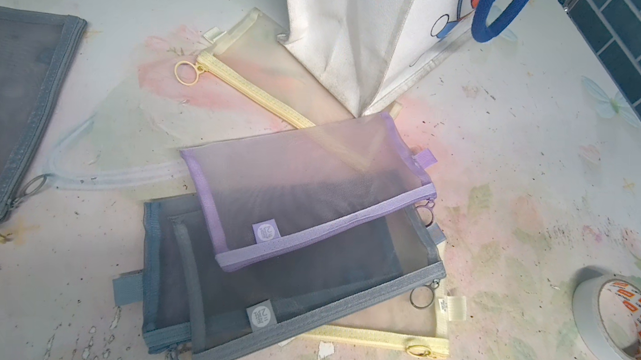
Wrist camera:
> Which way would a fan aimed from the grey pouch at pixel x=18, y=46 at the purple pencil pouch at pixel x=288, y=188 push the air, left or right as seen by the camera?
a) right
b) left
a)
> If the grey pouch at pixel x=18, y=46 were pulled directly toward the purple pencil pouch at pixel x=288, y=188, would it move to the right or left in the image?
a) right
b) left
a)
